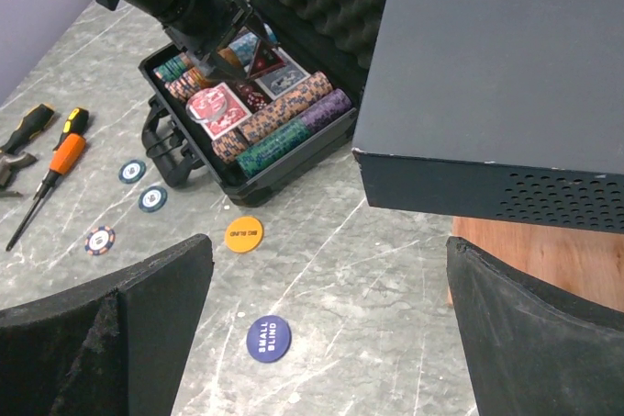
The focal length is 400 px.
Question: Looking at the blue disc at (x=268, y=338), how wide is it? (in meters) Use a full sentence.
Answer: To grasp the blue disc at (x=268, y=338), the gripper must open about 0.048 m.

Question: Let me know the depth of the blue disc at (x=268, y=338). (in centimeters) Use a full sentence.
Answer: The distance between the lens and the blue disc at (x=268, y=338) is 42.1 cm.

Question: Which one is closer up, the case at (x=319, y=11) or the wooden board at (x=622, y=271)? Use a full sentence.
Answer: Of the case at (x=319, y=11) and the wooden board at (x=622, y=271), the camera is closer to the wooden board.

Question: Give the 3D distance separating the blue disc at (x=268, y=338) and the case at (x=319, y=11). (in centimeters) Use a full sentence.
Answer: Measured in 3D, the distance from the blue disc at (x=268, y=338) to the case at (x=319, y=11) is 42.9 cm.

